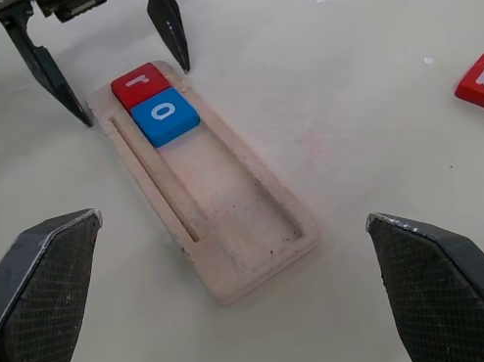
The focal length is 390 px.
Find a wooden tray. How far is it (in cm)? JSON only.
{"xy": [241, 227], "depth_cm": 18.5}
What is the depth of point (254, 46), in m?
0.26
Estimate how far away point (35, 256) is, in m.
0.07
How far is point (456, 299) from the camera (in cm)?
6.7
